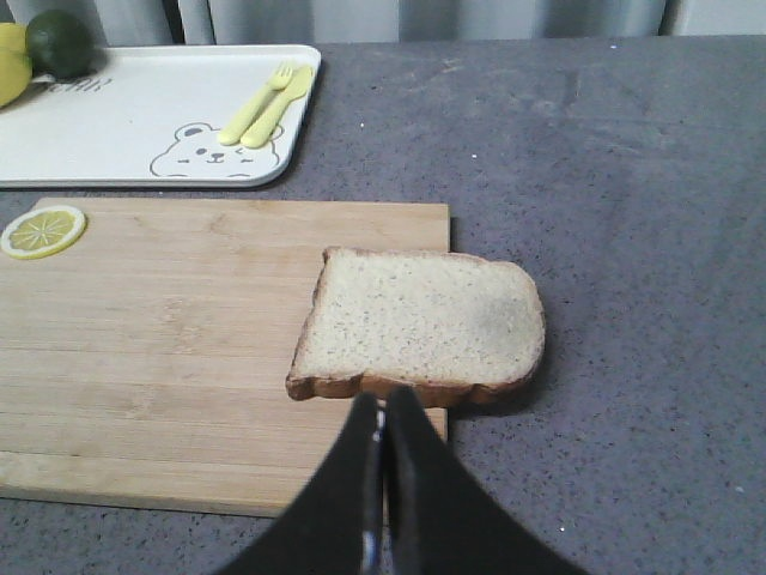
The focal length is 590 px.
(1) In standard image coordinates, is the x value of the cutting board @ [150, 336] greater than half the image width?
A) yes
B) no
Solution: B) no
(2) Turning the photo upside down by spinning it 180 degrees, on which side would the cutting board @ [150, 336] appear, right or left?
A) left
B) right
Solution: B) right
